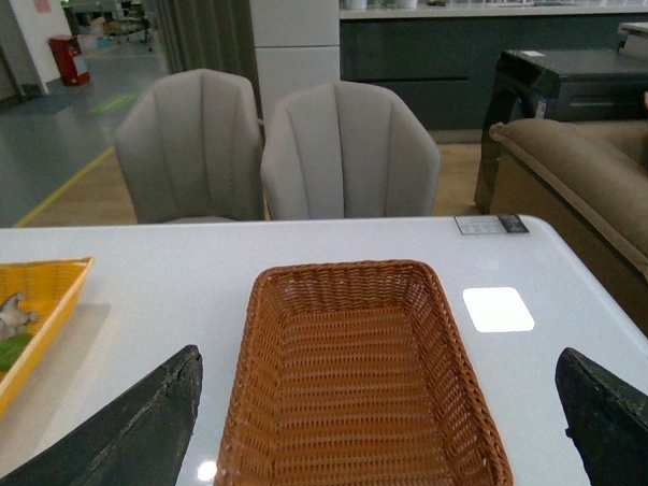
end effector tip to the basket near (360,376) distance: 42.7 centimetres
